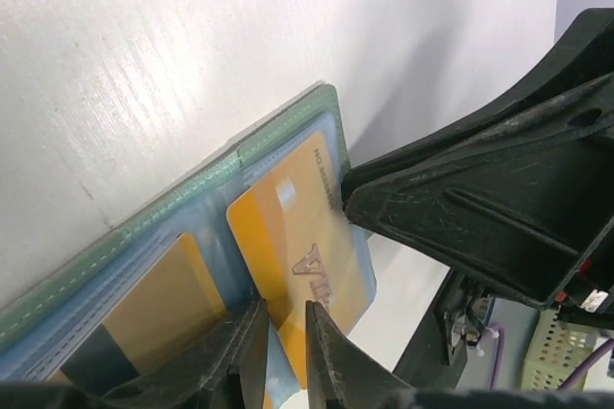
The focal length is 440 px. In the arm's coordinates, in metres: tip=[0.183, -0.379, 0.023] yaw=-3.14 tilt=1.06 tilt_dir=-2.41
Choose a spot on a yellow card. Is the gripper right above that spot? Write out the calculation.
Yellow card: at (288, 223)
Spot straight below the gripper: (281, 300)
Error right in the picture ≈ 0.003 m
Error up in the picture ≈ 0.026 m
Picture right, in the arm's axes = (cos(yaw), sin(yaw)) = (cos(-3.14), sin(-3.14)) = (-1.000, -0.002)
Picture up, in the arm's axes = (-sin(yaw), cos(yaw)) = (0.002, -1.000)
Move = error right × picture right + error up × picture up = 0.003 × (-1.000, -0.002) + 0.026 × (0.002, -1.000) = (-0.003, -0.026) m
New position = tip + move = (0.183, -0.379) + (-0.003, -0.026) = (0.180, -0.405) m
Distance to move = √((-0.003)² + (-0.026)²) = 0.026 m
Lined up (within 0.02 m)? 0.026 ≥ 0.02, so no
